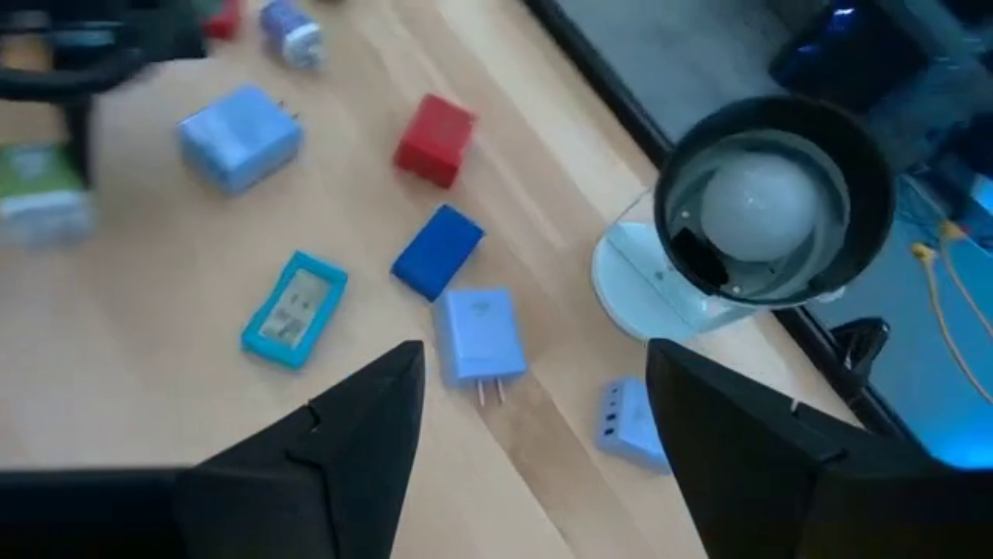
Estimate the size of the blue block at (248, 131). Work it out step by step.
Actual size ≈ 6.1 cm
Edges: (196, 167), (281, 110)
Size in the image = √((281 - 196)² + (167 - 110)²) = 102 px
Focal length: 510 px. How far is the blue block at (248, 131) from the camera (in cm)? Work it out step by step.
Distance = focal length · actual size / size in the image = 510 · 6.1 / 102 = 30.5 cm
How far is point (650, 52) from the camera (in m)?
2.171
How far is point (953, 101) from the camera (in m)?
2.539
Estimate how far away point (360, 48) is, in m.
0.401
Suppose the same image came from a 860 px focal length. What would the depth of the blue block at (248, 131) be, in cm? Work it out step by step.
Distance = focal length · actual size / size in the image = 860 · 6.1 / 102 = 51.4 cm
